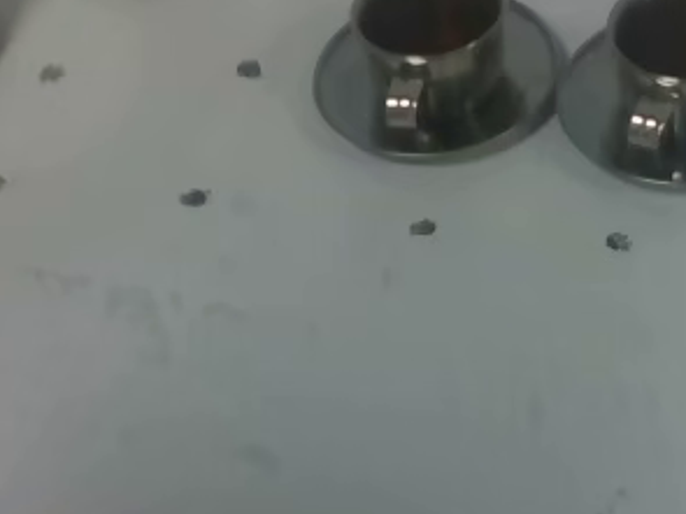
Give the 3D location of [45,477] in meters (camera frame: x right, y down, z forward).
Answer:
(-0.093, 0.070, 0.452)

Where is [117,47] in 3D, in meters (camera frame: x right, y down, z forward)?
(-0.092, -0.086, 0.595)

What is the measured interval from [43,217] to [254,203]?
3.11 inches

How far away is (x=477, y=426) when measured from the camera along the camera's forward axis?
0.437 metres

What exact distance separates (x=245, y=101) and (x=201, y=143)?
1.05 inches

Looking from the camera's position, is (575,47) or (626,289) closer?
(626,289)

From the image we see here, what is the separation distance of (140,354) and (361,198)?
9.7cm

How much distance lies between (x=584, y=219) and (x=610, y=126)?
0.037 meters

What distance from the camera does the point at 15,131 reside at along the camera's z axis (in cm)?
56.8

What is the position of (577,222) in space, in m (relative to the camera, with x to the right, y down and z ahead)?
(0.082, -0.012, 0.488)

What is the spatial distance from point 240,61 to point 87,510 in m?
0.211

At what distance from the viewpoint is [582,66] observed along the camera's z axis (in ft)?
1.724

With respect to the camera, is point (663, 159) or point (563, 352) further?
point (663, 159)

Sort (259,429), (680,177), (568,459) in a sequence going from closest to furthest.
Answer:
(568,459)
(259,429)
(680,177)

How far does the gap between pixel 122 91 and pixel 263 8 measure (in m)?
0.071

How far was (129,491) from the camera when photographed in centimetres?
44.3

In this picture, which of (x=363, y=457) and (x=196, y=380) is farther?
(x=196, y=380)

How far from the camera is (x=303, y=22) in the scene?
0.588 meters

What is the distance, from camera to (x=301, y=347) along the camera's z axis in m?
0.471

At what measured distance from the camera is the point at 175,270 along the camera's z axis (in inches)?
19.83

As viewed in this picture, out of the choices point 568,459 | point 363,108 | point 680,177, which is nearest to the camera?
point 568,459

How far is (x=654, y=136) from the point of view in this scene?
0.487m

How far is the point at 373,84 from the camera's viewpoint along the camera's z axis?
529 mm
